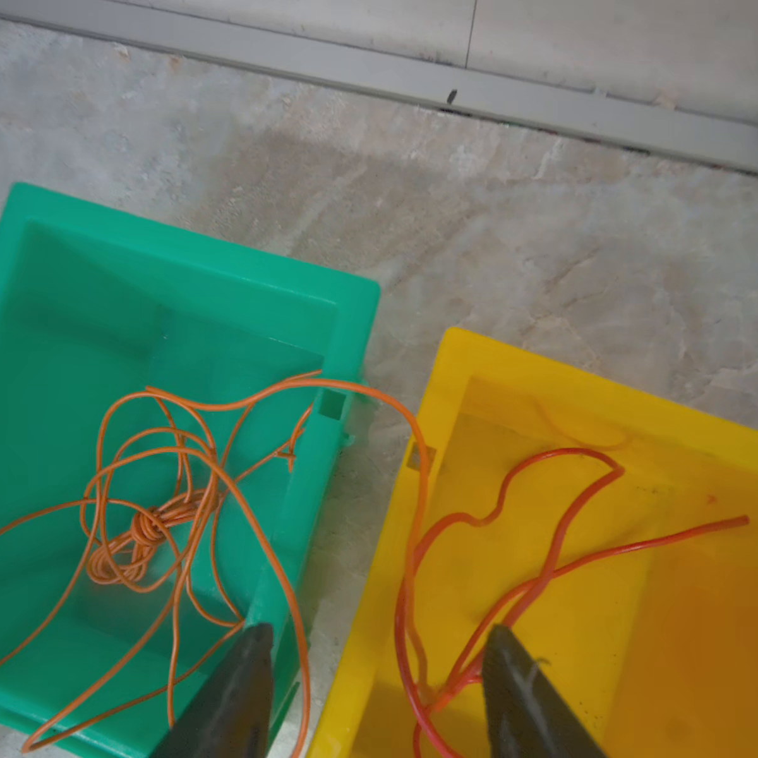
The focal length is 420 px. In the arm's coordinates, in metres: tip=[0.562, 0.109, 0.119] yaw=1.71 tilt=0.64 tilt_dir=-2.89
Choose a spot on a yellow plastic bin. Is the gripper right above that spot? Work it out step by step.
Yellow plastic bin: pixel (709, 643)
Spot straight below the gripper: (380, 621)
Error right in the picture ≈ 0.102 m
Error up in the picture ≈ -0.013 m
Picture right, in the arm's axes = (cos(yaw), sin(yaw)) = (cos(1.71), sin(1.71)) = (-0.139, 0.990)
Picture up, in the arm's axes = (-sin(yaw), cos(yaw)) = (-0.990, -0.139)
Move = error right · picture right + error up · picture up = 0.102 · (-0.139, 0.990) + (-0.013) · (-0.990, -0.139) = (-0.001, 0.103) m
Goal = tip + move = (0.562, 0.109) + (-0.001, 0.103) = (0.561, 0.212) m
Distance to move = √((-0.001)² + 0.103²) = 0.103 m
Lined up (within 0.02 m)? 0.103 ≥ 0.02, so no
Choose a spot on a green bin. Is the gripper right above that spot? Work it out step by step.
Green bin: pixel (115, 304)
Spot straight below the gripper: (380, 621)
Error right in the picture ≈ -0.112 m
Error up in the picture ≈ 0.100 m
Picture right, in the arm's axes = (cos(yaw), sin(yaw)) = (cos(1.71), sin(1.71)) = (-0.139, 0.990)
Picture up, in the arm's axes = (-sin(yaw), cos(yaw)) = (-0.990, -0.139)
Move = error right · picture right + error up · picture up = -0.112 · (-0.139, 0.990) + 0.100 · (-0.990, -0.139) = (-0.083, -0.125) m
Goal = tip + move = (0.562, 0.109) + (-0.083, -0.125) = (0.479, -0.016) m
Distance to move = √((-0.083)² + (-0.125)²) = 0.150 m
Lined up (within 0.02 m)? 0.150 ≥ 0.02, so no
